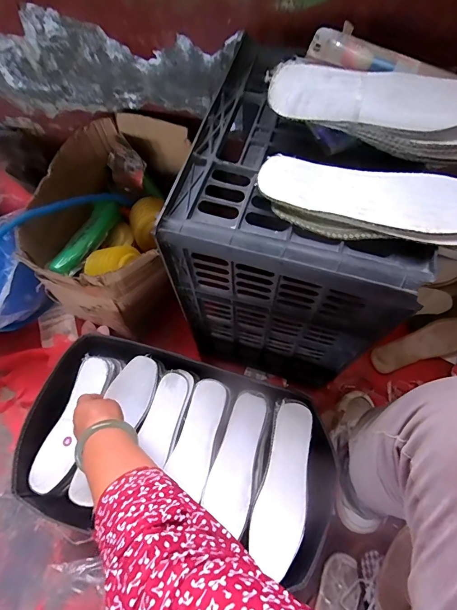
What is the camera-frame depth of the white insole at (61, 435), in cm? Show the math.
Opposite edges: (106, 358), (38, 494)
Physical size parallel to the image plane ≈ 25.6 cm
Apparent size = √((106 − 38)² + (494 − 358)²) = 152 px
Focal length ≈ 350 px
Depth = focal length × physical size ÷ apparent size = 350 × 25.6 ÷ 152 = 58.9 cm
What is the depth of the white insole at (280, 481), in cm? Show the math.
Opposite edges: (305, 406), (264, 573)
Physical size parallel to the image plane ≈ 25.5 cm
Apparent size = √((305 − 264)² + (573 − 406)²) = 172 px
Depth = focal length × physical size ÷ apparent size = 350 × 25.5 ÷ 172 = 51.9 cm
